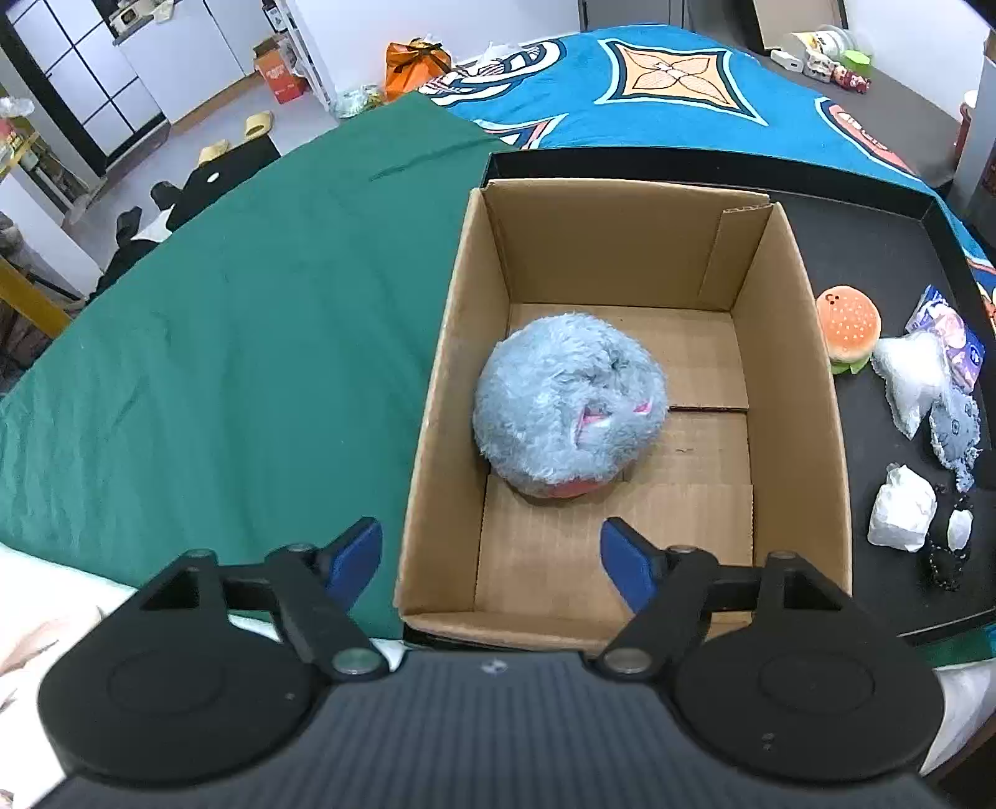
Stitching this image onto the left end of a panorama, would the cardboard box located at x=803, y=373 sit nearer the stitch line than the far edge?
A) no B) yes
B)
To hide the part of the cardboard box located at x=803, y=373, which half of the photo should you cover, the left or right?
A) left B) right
B)
